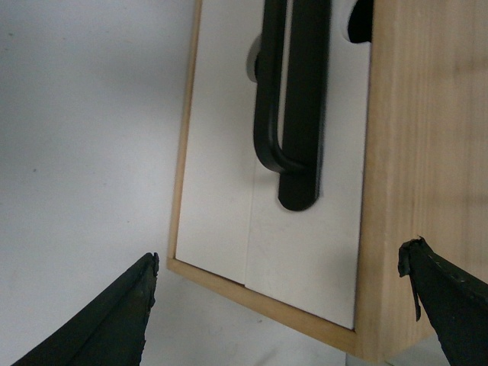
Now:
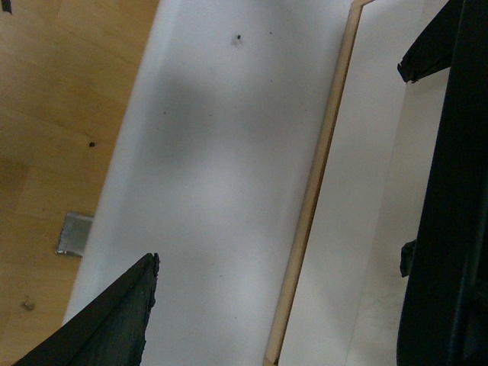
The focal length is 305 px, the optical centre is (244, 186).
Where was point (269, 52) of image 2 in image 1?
out of view
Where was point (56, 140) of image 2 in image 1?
out of view
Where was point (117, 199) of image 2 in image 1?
out of view
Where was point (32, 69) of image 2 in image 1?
out of view
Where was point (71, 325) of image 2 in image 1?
on the gripper
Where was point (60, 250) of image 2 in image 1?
out of view
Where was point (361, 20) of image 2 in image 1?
out of view
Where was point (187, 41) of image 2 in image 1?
out of view
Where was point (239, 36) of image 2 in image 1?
out of view
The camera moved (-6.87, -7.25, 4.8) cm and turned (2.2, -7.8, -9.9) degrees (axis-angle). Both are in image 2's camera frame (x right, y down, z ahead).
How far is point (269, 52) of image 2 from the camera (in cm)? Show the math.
Match in image 1: out of view, so can't triangulate
Estimated depth ~ 24.8 cm
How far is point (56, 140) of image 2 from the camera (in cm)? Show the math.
Match in image 1: out of view, so can't triangulate
Estimated depth ~ 80.3 cm
